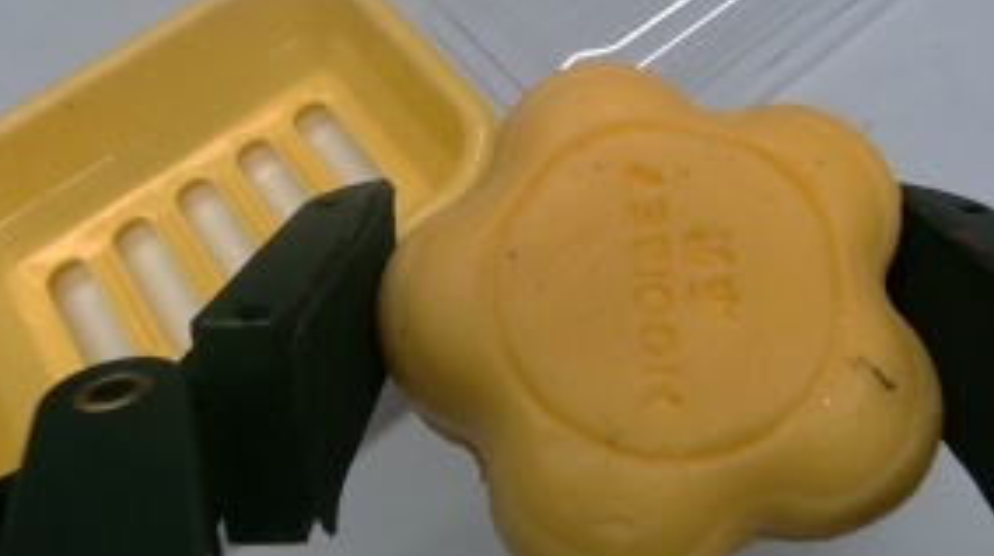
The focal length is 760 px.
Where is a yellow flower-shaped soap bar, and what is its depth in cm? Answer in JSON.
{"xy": [649, 337], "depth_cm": 7.2}
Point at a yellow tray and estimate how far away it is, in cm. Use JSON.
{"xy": [36, 257], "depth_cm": 18.6}
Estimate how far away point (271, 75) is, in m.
0.203
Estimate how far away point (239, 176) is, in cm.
19.4
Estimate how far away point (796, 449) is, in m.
0.069
